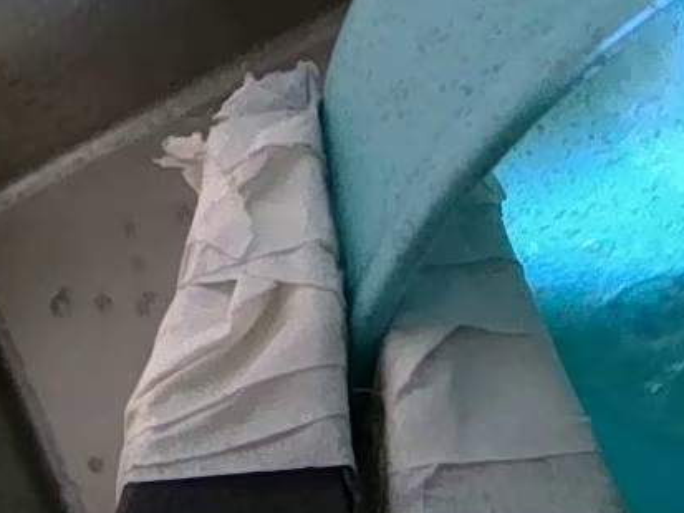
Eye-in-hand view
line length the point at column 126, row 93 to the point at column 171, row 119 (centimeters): 4
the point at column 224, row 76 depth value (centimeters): 66
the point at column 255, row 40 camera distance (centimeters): 65
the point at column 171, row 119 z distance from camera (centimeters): 66
